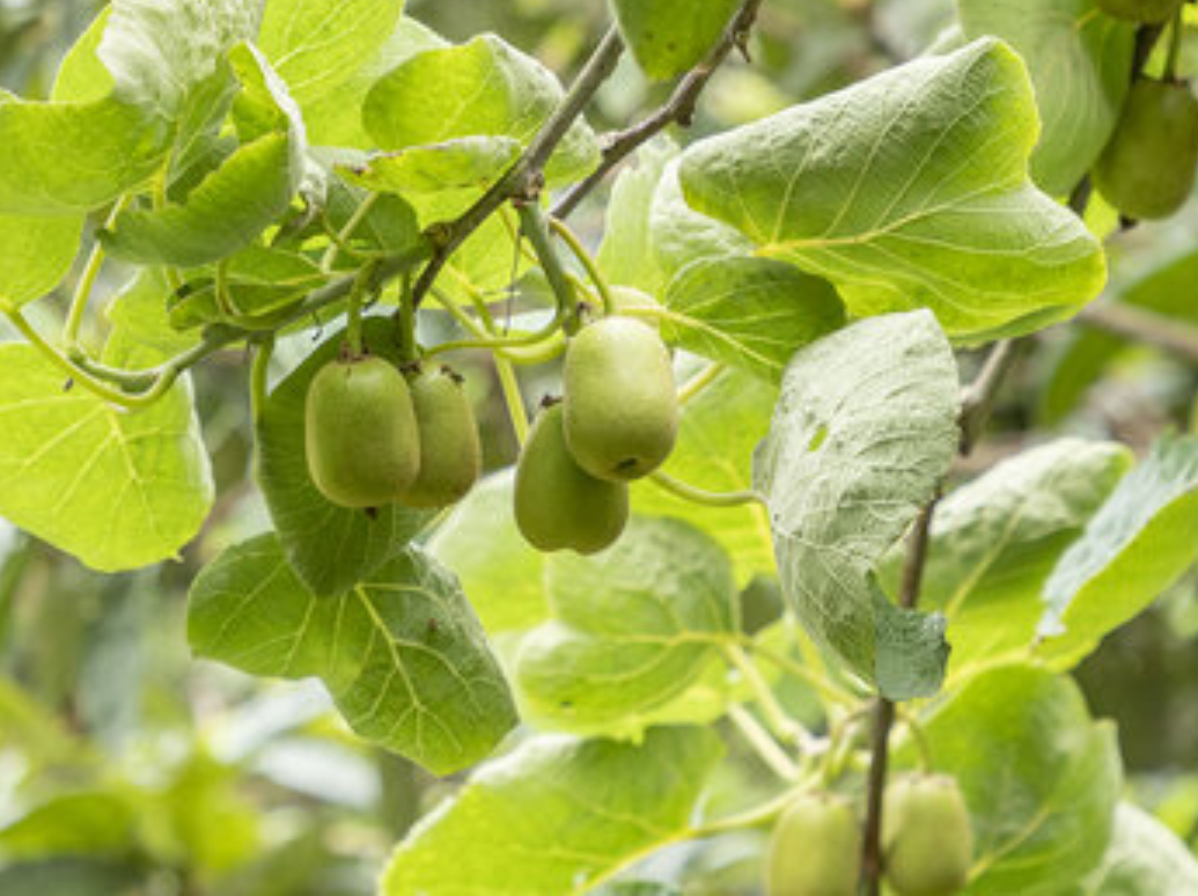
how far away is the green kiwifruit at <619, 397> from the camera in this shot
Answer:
It's 114.8 centimeters away.
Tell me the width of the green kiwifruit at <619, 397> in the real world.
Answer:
It's about 3.8 centimeters across.
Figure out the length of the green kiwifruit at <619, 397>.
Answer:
It comes to about 5.6 centimeters.
